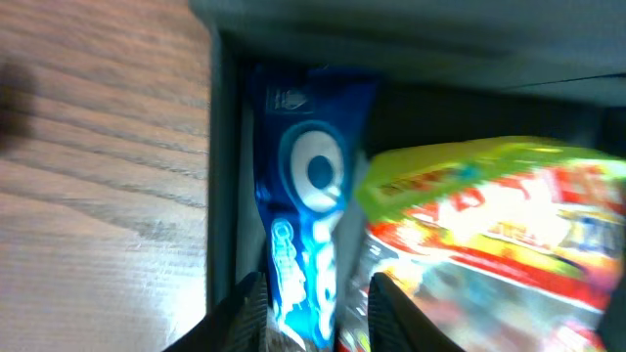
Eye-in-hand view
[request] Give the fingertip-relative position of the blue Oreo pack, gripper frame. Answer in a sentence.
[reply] It needs 1 mm left, 41 mm up and 64 mm forward.
